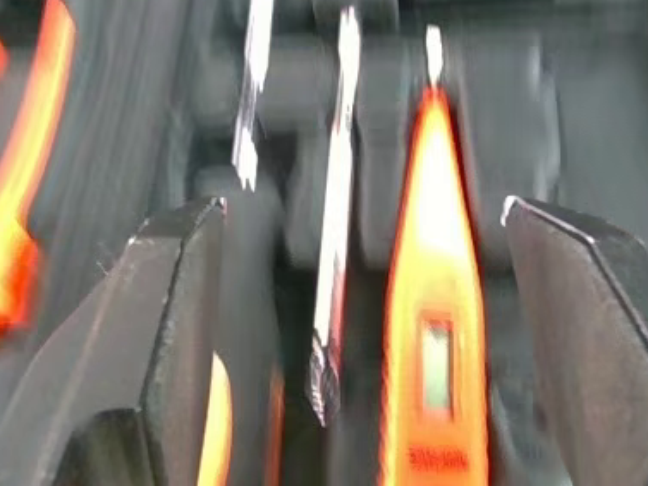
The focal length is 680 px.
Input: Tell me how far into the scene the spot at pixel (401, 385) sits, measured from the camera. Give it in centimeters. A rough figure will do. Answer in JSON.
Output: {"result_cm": 12}
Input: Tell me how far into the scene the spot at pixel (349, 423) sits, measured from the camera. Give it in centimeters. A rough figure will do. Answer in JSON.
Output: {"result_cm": 13}
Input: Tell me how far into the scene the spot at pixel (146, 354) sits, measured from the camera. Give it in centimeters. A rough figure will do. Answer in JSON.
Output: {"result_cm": 6}
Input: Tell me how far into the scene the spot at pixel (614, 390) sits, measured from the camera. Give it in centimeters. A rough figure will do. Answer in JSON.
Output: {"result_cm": 7}
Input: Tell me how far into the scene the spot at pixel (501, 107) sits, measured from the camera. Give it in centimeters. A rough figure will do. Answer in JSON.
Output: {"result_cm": 14}
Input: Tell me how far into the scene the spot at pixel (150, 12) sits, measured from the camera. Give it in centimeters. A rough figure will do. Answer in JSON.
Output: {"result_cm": 16}
